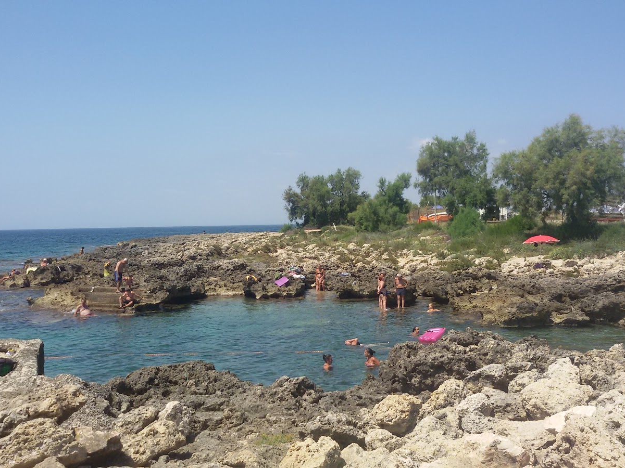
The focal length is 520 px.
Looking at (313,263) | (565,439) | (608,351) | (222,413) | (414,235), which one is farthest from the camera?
(414,235)

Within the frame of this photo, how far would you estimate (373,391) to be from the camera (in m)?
9.24

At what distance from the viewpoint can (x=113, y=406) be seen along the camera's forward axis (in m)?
7.96

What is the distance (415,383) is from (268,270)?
19.1 meters

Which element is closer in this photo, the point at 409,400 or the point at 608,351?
the point at 409,400

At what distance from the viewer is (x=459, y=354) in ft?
32.2

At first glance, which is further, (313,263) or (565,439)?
(313,263)

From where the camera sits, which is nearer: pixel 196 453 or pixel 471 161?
pixel 196 453

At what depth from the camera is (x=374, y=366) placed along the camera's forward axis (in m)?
12.4

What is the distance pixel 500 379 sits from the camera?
29.8 ft

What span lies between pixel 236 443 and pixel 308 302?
16.8 meters

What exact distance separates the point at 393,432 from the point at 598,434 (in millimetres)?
2653

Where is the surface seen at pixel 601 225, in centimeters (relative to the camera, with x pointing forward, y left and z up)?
(3271, -1836, 51)

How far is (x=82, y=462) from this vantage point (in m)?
5.36

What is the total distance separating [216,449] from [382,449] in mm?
2192

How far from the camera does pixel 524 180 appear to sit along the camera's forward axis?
3463 centimetres

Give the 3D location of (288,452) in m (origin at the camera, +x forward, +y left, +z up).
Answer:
(5.92, 0.28, -2.50)

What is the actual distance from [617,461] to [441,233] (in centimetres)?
3889

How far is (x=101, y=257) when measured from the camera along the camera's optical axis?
44606 millimetres

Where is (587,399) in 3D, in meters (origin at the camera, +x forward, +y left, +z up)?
(7.34, -3.92, -2.36)

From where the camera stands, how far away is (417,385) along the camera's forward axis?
9.48 m

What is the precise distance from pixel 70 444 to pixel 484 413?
5158mm

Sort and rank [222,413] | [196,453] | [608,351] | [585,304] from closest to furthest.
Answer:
[196,453] → [222,413] → [608,351] → [585,304]
